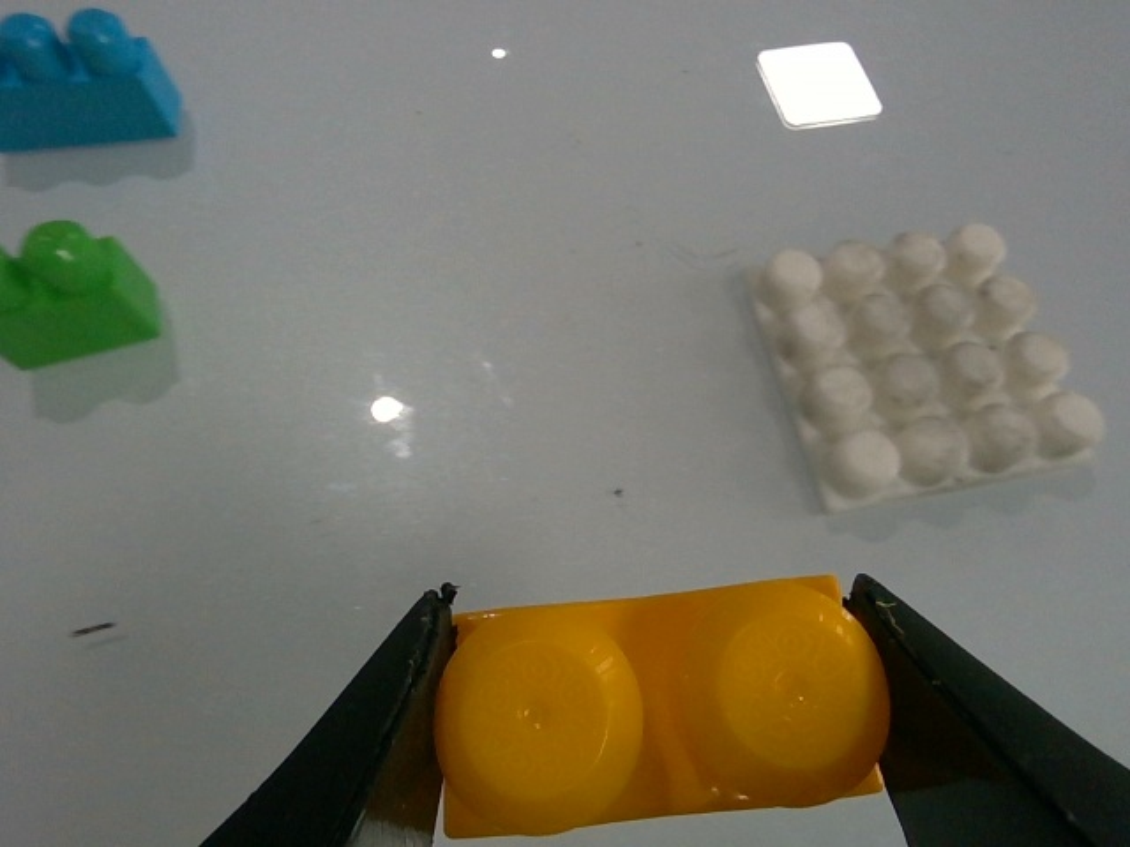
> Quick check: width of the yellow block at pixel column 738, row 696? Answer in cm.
2.7 cm.
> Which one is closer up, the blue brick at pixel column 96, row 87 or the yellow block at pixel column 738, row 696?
The yellow block.
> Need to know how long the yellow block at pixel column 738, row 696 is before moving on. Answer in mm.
54 mm.
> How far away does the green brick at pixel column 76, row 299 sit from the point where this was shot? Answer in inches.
11.5 in.
